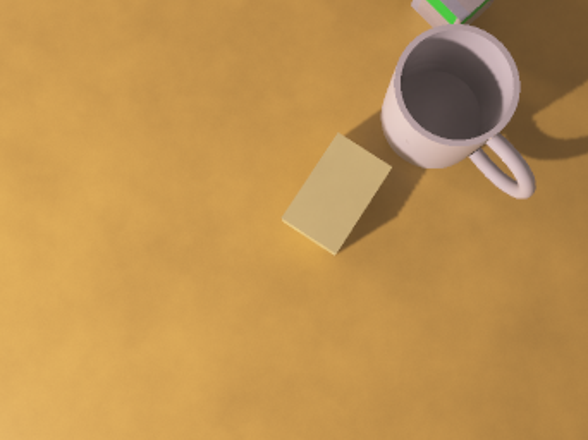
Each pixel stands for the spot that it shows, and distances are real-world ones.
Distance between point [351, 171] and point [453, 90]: 94 millimetres
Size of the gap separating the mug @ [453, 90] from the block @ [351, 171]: 14 millimetres
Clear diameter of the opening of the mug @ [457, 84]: 64 millimetres
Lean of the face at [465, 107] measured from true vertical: 90°
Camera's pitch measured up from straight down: 5°
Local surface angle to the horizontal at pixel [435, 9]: 89°
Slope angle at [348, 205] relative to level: 0°
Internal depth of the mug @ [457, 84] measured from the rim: 80 millimetres
